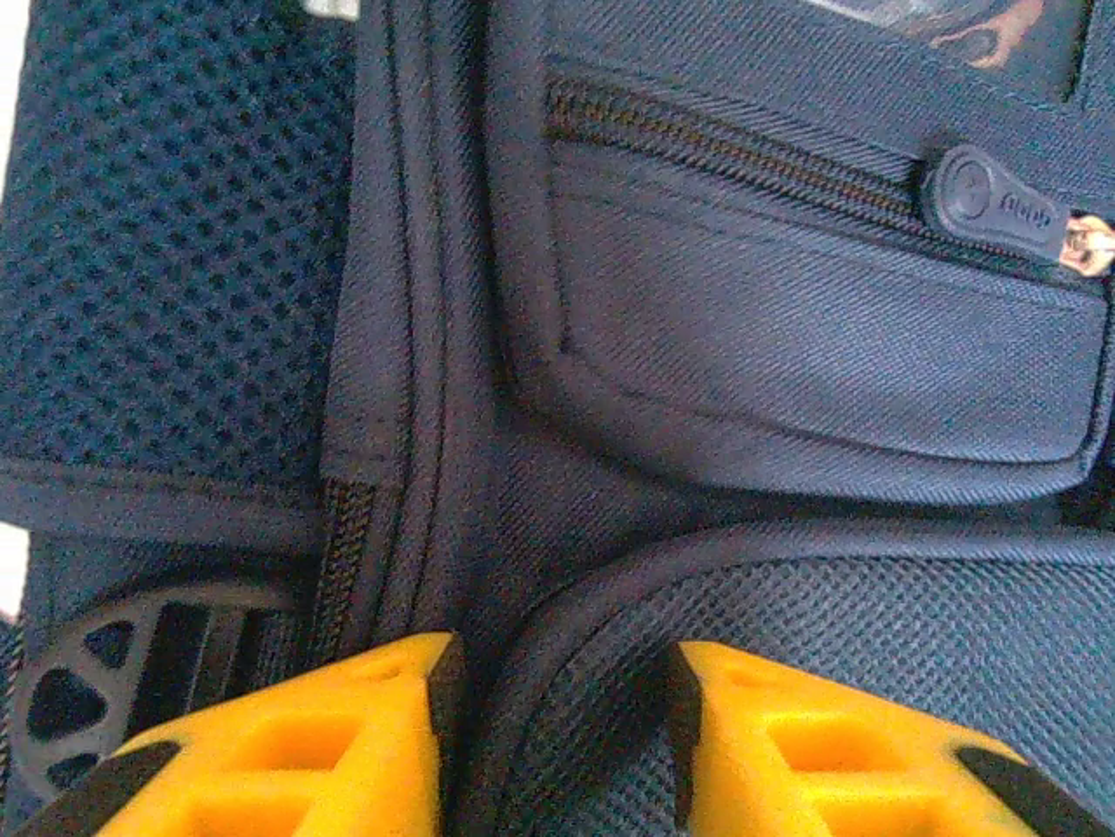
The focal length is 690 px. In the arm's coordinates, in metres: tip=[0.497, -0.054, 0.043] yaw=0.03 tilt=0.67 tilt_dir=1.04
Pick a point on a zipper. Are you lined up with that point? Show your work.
Zipper: pixel (1020, 239)
Where the gripper would land if lowered vertically: (564, 673)
Error right in the picture ≈ 0.086 m
Error up in the picture ≈ 0.070 m
Picture right, in the arm's axes = (cos(yaw), sin(yaw)) = (cos(0.03), sin(0.03)) = (1.000, 0.030)
Picture up, in the arm's axes = (-sin(yaw), cos(yaw)) = (-0.030, 1.000)
Move = error right * picture right + error up * picture up = 0.086 * (1.000, 0.030) + 0.070 * (-0.030, 1.000) = (0.084, 0.073) m
Target = tip + move = (0.497, -0.054) + (0.084, 0.073) = (0.581, 0.019) m
Length of the move = sqrt(0.084^2 + 0.073^2) = 0.111 m
Lined up (within 0.02 m)? 0.111 >= 0.02, so no
